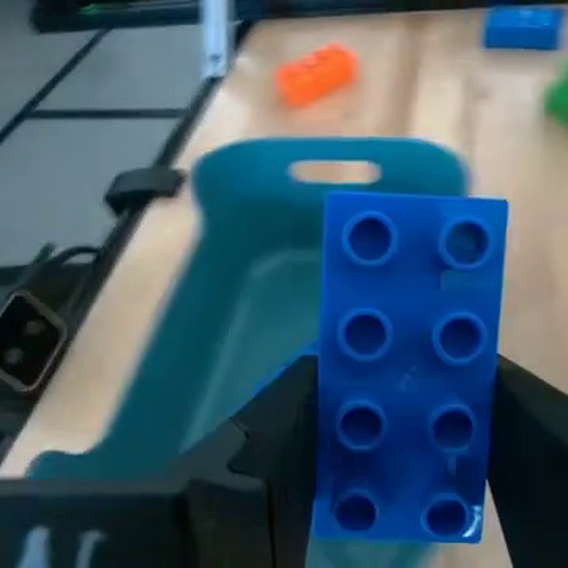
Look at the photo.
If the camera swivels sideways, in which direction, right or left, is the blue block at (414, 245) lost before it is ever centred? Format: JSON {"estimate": "left"}
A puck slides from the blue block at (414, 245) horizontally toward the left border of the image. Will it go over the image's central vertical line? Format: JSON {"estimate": "yes"}
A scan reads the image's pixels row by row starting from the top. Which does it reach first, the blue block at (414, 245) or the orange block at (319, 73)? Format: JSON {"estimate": "the orange block"}
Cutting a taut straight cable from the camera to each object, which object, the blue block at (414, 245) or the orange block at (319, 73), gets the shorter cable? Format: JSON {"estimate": "the blue block"}
